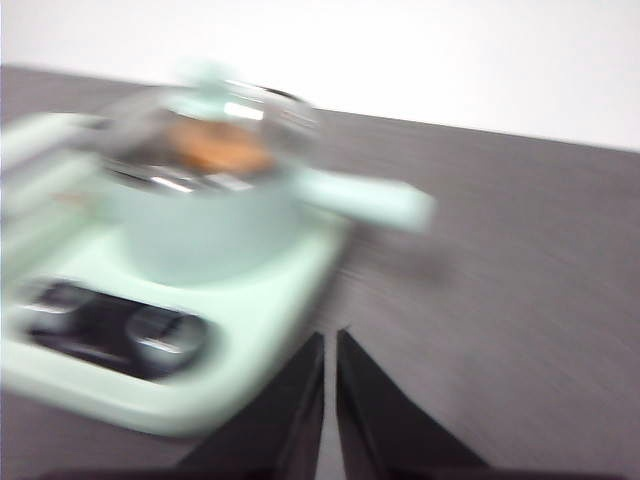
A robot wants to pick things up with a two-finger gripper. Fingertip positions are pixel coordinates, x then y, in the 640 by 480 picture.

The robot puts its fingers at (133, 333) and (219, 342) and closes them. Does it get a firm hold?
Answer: Yes

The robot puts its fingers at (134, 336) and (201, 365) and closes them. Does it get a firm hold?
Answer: Yes

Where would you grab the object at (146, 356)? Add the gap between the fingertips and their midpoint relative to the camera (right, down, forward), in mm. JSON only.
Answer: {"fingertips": [[121, 360], [224, 329]], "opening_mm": 59, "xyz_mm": [-91, 63, 268]}

